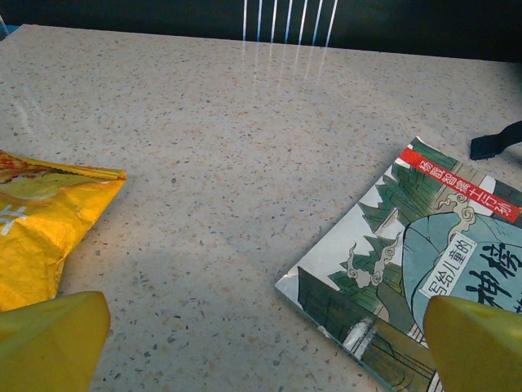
fingertips to the illustrated green-and-white book @ (408,277), forward component along the gripper's pointing direction only? Reply in plain English.
=> About 7.6 cm, forward only.
Should the end effector go left or right so it's aligned with the illustrated green-and-white book @ (408,277)? Reply in plain English.
=> Right, I think.
Would moving the gripper 2.9 cm in its pointing direction leave it still before the crinkled yellow snack bag @ (41,228)? Yes or no?
=> yes
